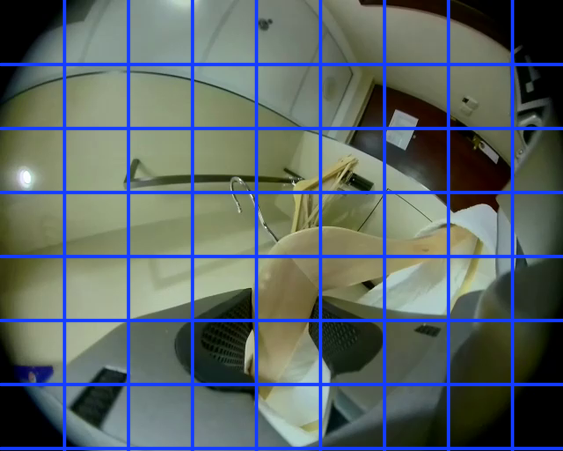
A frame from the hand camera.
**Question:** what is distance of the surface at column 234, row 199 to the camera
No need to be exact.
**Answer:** 68 cm

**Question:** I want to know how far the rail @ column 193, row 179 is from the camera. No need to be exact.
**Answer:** 32 cm

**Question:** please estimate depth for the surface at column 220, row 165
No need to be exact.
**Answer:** 54 cm

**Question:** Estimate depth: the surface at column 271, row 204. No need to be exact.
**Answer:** 94 cm

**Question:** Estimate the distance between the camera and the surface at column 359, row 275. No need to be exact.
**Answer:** 9 cm

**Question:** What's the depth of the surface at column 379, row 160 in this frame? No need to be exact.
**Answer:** 50 cm

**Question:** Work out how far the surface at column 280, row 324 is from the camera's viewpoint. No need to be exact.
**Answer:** 8 cm

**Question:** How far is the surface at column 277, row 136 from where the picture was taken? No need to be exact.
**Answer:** 63 cm

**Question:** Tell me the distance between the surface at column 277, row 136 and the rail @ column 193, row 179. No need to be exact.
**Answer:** 51 cm

